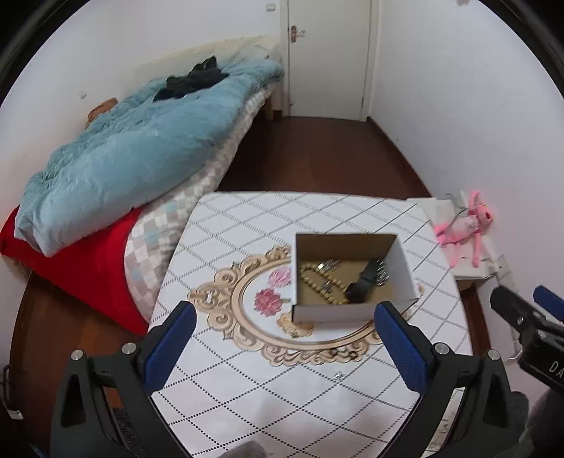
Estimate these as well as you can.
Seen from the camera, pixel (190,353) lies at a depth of twenty-seven centimetres.
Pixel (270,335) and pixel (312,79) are two hundred twenty-seven centimetres apart.
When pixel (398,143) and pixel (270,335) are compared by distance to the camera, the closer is pixel (270,335).
